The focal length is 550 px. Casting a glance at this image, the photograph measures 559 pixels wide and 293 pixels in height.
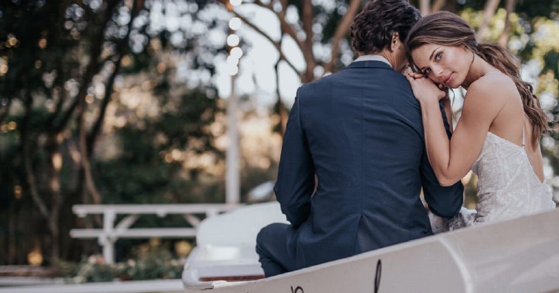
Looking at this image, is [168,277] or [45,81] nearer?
[168,277]

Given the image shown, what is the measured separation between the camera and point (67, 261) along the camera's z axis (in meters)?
12.9

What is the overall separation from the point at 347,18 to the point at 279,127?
3730mm

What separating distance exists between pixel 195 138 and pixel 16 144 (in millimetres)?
4140

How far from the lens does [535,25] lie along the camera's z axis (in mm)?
12332

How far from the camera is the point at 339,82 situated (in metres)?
2.15

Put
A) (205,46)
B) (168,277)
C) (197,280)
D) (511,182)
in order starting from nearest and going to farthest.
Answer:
(511,182) → (197,280) → (168,277) → (205,46)

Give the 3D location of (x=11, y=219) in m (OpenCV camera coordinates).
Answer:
(-6.09, 1.66, 13.19)

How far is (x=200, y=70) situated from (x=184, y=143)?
1888 millimetres

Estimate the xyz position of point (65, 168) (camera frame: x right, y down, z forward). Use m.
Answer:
(-5.59, 0.56, 14.97)

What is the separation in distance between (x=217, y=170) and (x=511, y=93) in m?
15.8

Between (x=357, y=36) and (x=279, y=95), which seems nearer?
(x=357, y=36)

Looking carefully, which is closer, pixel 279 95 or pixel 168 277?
pixel 168 277

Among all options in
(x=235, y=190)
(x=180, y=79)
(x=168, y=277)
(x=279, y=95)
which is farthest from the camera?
(x=180, y=79)

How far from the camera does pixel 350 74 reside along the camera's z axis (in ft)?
7.12

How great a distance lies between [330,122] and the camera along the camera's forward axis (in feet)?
6.89

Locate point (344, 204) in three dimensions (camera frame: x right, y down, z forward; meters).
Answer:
(0.24, 0.21, 2.04)

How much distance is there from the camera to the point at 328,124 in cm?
211

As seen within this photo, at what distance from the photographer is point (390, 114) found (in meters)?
2.04

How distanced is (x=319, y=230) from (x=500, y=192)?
760 mm

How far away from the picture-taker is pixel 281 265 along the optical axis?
8.25ft

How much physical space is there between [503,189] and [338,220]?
716mm

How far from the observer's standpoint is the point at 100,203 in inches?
508
